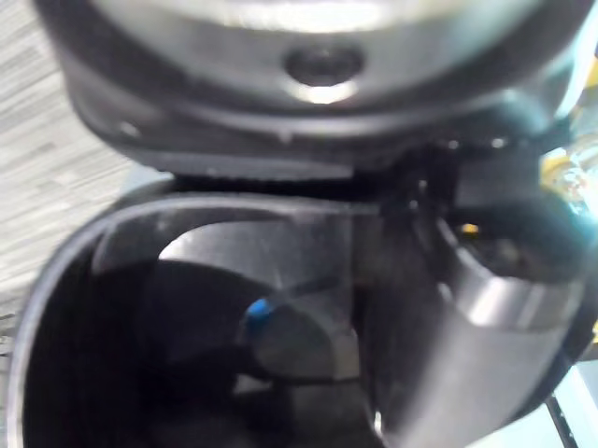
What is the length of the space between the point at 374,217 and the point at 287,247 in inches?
1.10

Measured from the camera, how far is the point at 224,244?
82 millimetres

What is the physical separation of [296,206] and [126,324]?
2.66 inches

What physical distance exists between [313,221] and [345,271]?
0.76 inches

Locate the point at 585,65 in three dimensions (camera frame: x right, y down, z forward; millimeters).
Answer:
(45, -28, 45)

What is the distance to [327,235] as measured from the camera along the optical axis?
81 millimetres

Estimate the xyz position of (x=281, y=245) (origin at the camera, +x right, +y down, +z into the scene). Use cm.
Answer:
(-0.9, 0.2, 8.3)

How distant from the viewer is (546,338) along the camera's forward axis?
0.135 feet

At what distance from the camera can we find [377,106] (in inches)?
1.88

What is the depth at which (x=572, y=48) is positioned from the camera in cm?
4.3

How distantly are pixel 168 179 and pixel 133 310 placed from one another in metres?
0.05

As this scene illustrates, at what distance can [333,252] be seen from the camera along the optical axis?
8.3cm

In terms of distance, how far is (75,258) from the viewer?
6.3 cm

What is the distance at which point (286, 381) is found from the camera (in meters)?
0.10

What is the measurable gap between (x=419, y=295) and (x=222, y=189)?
0.05 metres

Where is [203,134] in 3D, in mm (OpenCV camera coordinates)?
(-20, -19, 52)

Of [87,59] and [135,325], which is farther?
[135,325]

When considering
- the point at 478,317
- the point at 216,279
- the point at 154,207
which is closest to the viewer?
the point at 478,317

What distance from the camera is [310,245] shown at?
8.2cm

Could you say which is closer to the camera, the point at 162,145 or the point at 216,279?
the point at 162,145

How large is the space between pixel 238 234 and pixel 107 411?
0.209 feet

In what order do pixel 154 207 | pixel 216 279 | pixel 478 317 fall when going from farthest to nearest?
pixel 216 279, pixel 154 207, pixel 478 317

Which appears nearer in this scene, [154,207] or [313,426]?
[154,207]
